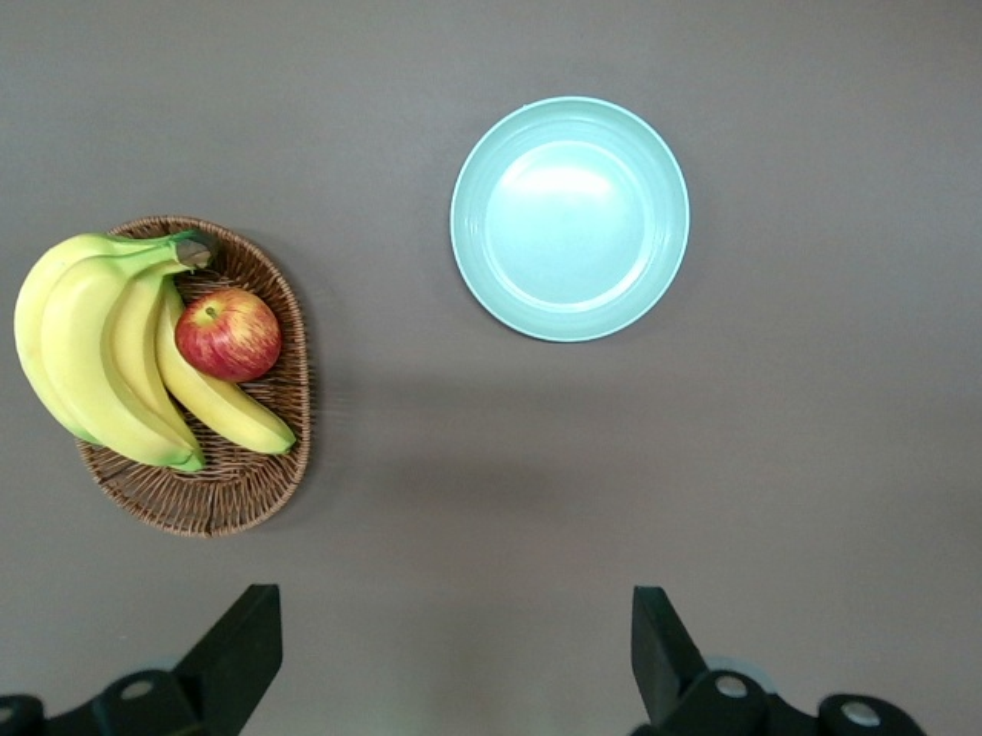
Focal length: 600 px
- Give an estimate of the distance between the brown wicker basket @ (243, 486) and the red-yellow apple @ (226, 333). Round it.
- 16cm
- Camera distance of the brown wicker basket @ (243, 486)? Round it.
- 54cm
- width check, the red-yellow apple @ (226, 333) vs 10cm: is it wider
- No
- Estimate the plate @ (571, 198)'s real width, not how big it looks in the image. Round it.
- 20cm
- What's the range from the camera to the red-yellow apple @ (226, 333)? Round it.
- 46cm
